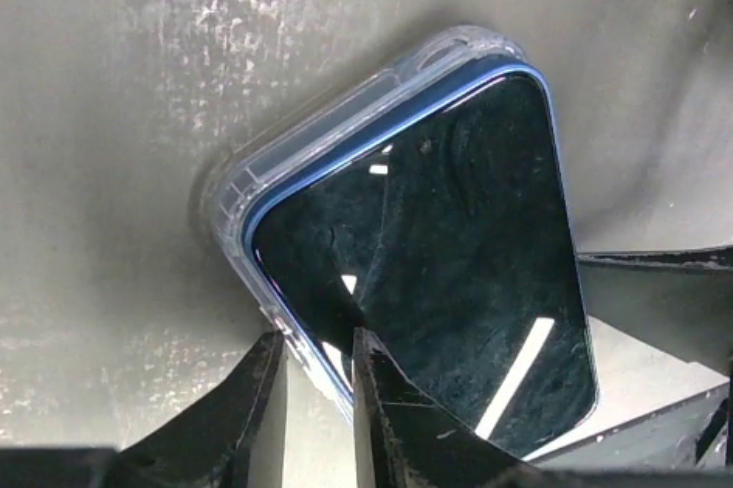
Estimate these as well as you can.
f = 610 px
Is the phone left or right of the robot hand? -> Right.
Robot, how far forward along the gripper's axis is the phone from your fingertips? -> 12 mm.
